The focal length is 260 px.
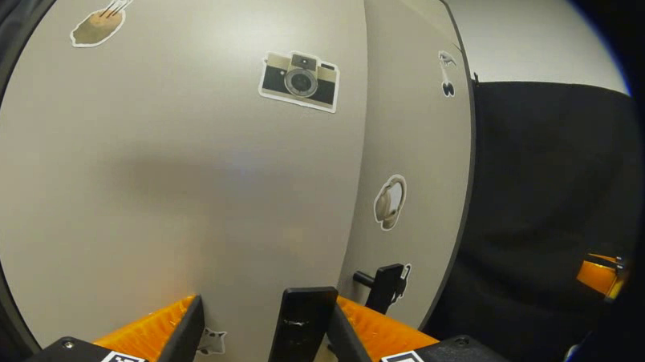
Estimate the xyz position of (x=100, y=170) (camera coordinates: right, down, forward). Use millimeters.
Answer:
(-103, -7, 87)

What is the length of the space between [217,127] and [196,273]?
87 mm

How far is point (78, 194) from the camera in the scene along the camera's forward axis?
8.2 centimetres

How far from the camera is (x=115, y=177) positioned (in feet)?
0.30

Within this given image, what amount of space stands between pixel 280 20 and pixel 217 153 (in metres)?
0.10

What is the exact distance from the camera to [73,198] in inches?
3.16

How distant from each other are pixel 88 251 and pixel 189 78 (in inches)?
4.56

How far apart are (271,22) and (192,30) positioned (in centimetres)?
4.6

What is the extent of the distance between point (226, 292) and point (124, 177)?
0.09 m

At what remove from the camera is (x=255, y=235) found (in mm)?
128

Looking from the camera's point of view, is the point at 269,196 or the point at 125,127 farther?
the point at 269,196

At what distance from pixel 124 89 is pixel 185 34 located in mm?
47

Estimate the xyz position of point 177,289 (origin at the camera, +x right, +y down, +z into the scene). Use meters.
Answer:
(-0.074, 0.067, 0.110)

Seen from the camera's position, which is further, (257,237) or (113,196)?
(257,237)

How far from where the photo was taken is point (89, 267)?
8.5 cm

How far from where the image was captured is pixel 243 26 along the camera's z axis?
0.12 meters

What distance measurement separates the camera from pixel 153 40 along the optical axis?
93 mm

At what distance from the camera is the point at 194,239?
113mm

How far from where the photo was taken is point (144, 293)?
0.330 feet

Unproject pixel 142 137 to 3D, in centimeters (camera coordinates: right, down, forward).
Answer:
(-8.3, -2.5, 9.7)
